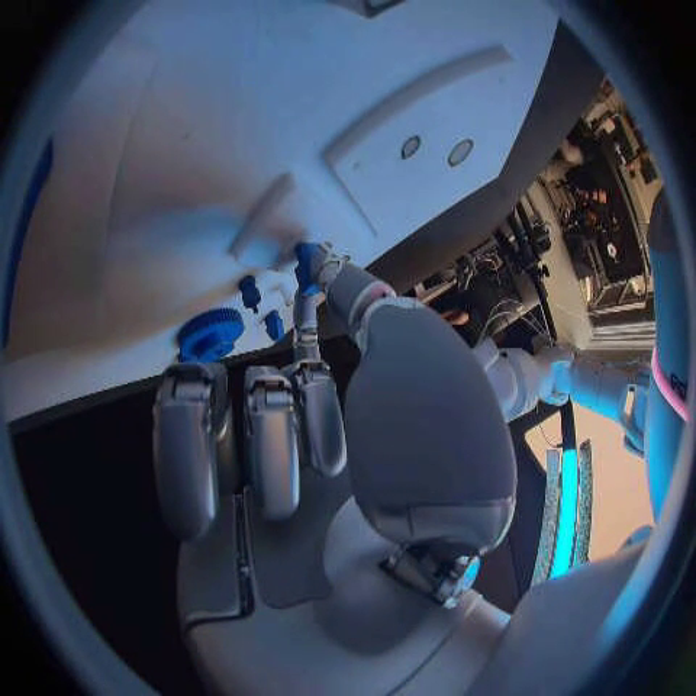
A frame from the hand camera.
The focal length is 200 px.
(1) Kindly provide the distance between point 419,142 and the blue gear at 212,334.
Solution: 18.0 centimetres
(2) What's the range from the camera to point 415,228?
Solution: 19.6 centimetres
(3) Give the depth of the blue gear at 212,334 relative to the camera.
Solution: 13.9 centimetres
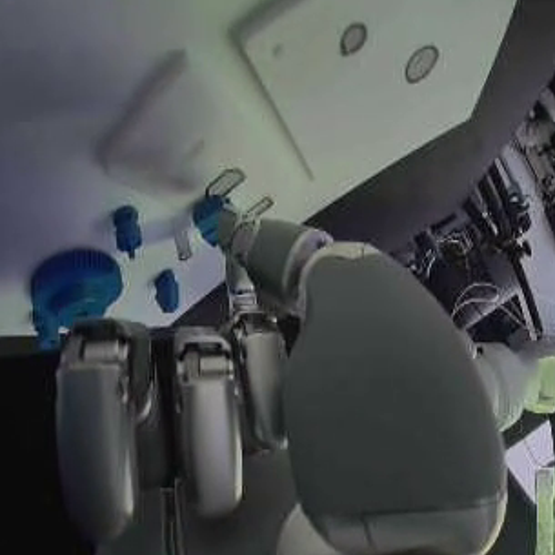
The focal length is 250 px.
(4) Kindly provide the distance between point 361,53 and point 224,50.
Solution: 5.8 centimetres
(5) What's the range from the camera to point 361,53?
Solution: 8.9 centimetres
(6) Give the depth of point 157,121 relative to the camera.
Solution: 8.2 centimetres
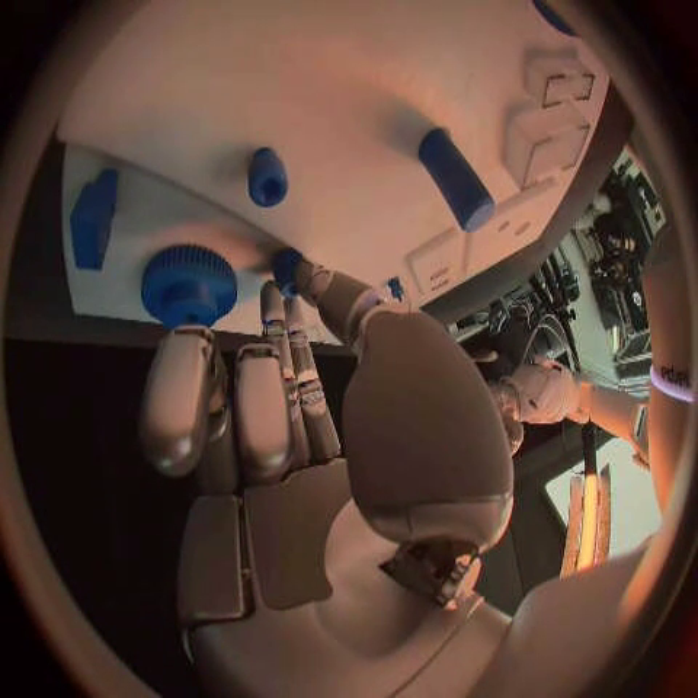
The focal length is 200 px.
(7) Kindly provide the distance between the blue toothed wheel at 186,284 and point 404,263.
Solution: 18.0 centimetres
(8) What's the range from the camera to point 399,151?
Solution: 6.7 centimetres
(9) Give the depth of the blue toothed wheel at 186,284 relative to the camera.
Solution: 8.5 centimetres
